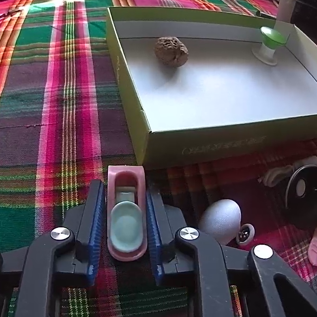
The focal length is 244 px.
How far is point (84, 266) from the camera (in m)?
0.068
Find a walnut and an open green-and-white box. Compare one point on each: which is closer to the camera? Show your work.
Walnut: pixel (170, 50), depth ≈ 18.4 cm
Open green-and-white box: pixel (241, 128), depth ≈ 12.0 cm
Comparison: 12.0 < 18.4
Answer: open green-and-white box
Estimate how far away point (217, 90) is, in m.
0.189
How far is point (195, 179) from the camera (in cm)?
13.6
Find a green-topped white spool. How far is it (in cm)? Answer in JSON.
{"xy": [268, 42], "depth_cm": 21.0}
